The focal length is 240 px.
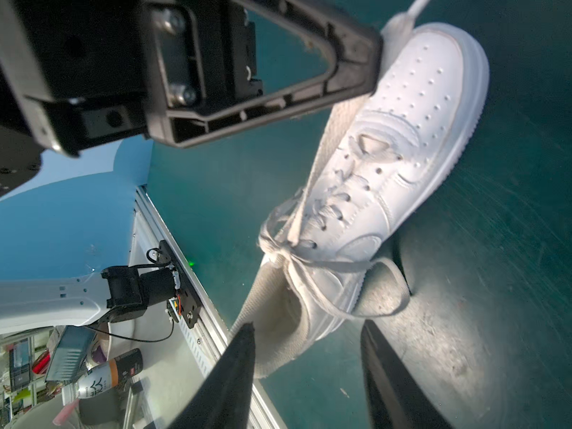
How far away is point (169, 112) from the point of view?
8.8cm

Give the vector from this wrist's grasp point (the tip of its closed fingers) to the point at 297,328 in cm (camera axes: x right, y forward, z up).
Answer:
(0.4, 10.0, -4.0)

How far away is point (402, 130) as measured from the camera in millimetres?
144

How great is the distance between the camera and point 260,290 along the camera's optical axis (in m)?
0.219

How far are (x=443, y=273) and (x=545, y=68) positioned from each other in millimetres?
148

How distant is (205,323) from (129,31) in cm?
48.8

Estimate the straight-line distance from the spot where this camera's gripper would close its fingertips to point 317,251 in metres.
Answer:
0.071

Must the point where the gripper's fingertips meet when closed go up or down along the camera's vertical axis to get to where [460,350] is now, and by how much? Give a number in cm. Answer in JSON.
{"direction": "down", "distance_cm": 5.8}

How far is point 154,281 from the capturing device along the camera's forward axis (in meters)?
0.506

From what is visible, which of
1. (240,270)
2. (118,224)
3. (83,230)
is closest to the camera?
(240,270)

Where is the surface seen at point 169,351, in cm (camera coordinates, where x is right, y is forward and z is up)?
(-27.5, 62.6, -30.5)

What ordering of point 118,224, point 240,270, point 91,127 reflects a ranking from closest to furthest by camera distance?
point 91,127
point 240,270
point 118,224

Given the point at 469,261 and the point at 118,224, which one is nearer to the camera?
the point at 469,261

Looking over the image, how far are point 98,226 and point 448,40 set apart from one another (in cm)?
86.6

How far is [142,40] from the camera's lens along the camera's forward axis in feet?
0.272

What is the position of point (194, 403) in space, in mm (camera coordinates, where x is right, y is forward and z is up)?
(-23, 68, -46)

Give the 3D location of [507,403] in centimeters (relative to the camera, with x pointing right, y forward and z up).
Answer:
(16.1, 17.3, -12.8)

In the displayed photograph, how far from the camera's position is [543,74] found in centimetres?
13.7

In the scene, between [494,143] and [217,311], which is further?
[217,311]

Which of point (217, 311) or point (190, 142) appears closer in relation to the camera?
point (190, 142)

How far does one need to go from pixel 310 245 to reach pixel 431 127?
104mm

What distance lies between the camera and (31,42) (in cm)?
6.5

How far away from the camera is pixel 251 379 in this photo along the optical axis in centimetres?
9.6

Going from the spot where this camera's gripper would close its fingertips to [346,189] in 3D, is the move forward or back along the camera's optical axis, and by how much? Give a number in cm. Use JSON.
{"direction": "forward", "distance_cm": 6.0}

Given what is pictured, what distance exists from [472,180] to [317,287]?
0.450 ft

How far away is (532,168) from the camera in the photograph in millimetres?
147

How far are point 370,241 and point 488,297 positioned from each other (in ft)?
0.323
